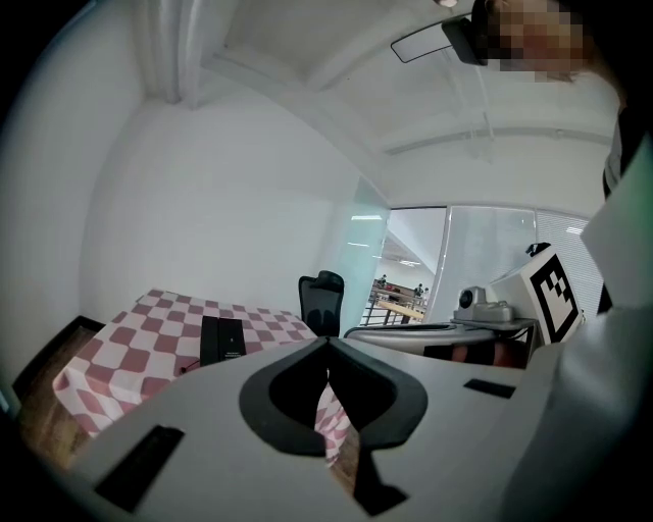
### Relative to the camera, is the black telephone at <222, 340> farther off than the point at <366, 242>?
No.

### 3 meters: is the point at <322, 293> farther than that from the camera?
No.

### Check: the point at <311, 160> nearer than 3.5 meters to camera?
Yes.

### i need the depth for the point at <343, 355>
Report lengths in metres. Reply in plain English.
Seen from the camera, the point at <343, 355> lies at a depth of 0.08 meters.

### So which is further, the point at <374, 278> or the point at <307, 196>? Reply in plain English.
For the point at <374, 278> versus the point at <307, 196>, the deeper object is the point at <374, 278>.

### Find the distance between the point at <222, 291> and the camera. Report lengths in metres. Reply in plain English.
From the lens, the point at <222, 291> is about 1.15 meters away.

